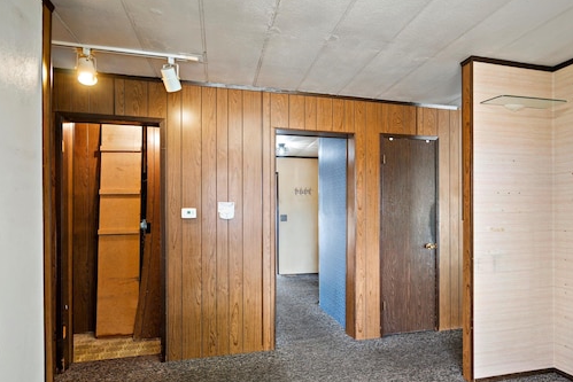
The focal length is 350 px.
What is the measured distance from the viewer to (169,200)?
3184mm

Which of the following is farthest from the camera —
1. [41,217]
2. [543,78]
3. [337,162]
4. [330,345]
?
[337,162]

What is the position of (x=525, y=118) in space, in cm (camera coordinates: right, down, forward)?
(192, -58, 271)

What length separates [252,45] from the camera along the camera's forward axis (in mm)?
2557

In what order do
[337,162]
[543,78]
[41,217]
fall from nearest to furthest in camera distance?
[41,217]
[543,78]
[337,162]

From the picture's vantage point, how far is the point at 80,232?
3863 millimetres

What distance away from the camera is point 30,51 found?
1872mm

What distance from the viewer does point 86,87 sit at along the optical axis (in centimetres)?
311

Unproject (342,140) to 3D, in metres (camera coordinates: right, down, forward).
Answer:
(0.64, -0.56, 3.93)

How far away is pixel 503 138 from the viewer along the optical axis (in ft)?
8.70

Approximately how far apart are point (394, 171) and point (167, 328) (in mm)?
2715

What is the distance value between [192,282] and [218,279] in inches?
9.2

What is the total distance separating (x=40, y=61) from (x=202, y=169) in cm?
147

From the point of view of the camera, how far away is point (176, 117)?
3.23 metres

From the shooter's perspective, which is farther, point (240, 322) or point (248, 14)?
point (240, 322)

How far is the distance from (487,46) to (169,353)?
3.56m

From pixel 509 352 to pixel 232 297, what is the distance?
2375mm

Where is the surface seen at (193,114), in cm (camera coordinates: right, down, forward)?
(-83, -69, 326)

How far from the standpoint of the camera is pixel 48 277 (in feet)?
6.48

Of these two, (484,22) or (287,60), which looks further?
(287,60)

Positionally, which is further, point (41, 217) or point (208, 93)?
point (208, 93)

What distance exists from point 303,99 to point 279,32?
1175 mm

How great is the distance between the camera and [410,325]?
12.0ft
